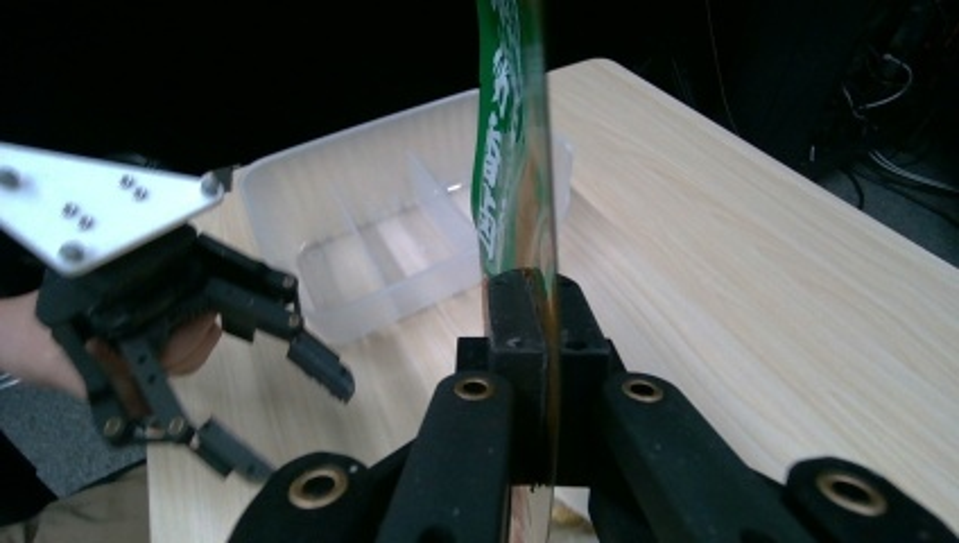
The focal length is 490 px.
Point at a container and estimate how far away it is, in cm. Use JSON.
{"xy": [358, 197], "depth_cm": 44.7}
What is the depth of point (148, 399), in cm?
20.4
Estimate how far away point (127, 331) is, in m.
0.211
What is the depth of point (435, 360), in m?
0.363
